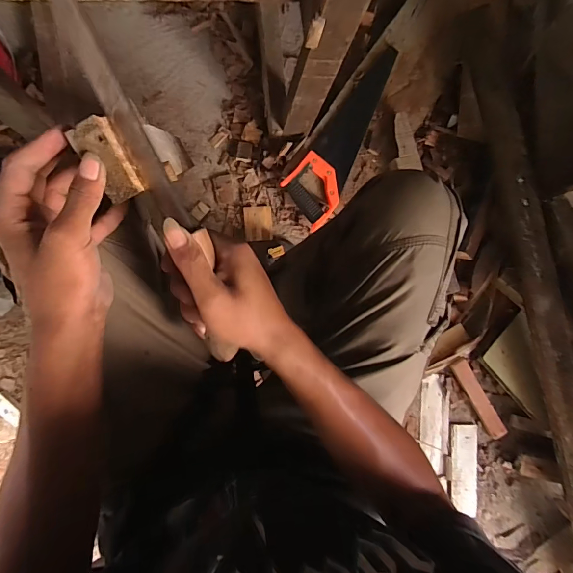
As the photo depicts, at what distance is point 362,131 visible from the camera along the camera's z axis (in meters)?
0.814

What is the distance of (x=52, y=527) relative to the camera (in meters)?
0.298

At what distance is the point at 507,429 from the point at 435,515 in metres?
0.626

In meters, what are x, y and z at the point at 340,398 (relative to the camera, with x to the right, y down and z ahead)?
(0.049, 0.101, 0.340)

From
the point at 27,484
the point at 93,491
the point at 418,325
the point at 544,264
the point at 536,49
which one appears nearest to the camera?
the point at 27,484

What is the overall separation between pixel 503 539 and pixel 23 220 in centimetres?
109.2

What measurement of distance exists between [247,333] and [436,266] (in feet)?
0.746

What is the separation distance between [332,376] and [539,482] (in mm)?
841

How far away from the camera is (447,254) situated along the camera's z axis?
406mm

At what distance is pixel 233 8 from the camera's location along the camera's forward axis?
31.88 inches

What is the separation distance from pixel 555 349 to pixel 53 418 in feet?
2.858

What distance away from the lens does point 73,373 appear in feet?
0.950

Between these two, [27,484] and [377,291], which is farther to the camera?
[377,291]

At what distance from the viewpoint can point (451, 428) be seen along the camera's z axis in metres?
0.854

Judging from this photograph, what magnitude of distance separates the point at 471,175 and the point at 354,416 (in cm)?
70.5

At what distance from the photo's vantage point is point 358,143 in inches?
31.92

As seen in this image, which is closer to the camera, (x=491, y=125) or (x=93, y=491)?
(x=93, y=491)

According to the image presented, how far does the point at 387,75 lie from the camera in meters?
0.823

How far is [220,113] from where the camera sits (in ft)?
2.693

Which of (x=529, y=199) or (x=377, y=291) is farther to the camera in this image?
(x=529, y=199)

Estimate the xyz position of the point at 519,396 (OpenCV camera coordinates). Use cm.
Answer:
(51.6, 24.3, 83.0)

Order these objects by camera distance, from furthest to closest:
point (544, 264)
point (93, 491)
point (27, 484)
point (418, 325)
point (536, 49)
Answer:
point (536, 49) → point (544, 264) → point (418, 325) → point (93, 491) → point (27, 484)

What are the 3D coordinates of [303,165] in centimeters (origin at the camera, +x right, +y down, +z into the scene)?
(3.6, -25.2, 78.3)
